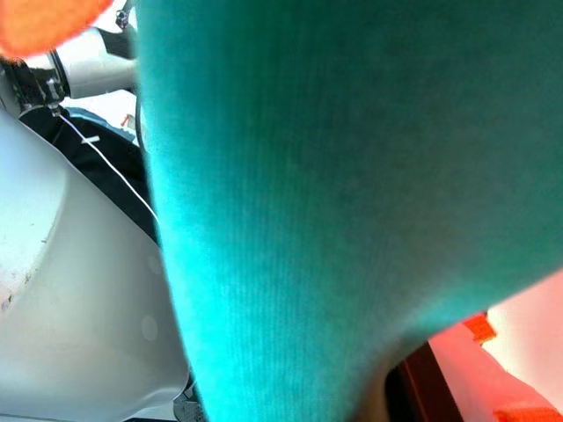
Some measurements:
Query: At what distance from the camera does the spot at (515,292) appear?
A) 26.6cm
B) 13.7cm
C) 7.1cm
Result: C)
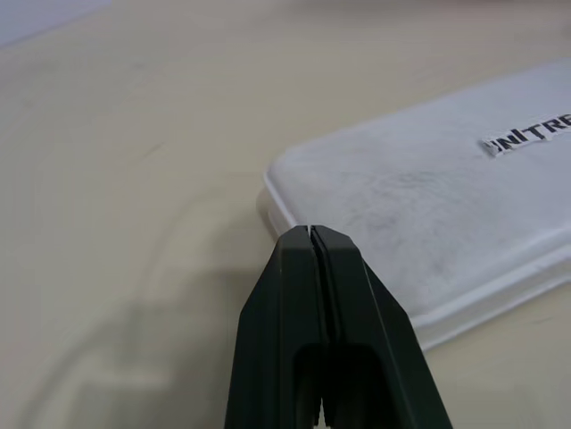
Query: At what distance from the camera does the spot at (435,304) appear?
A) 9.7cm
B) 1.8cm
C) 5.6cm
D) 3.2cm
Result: A)
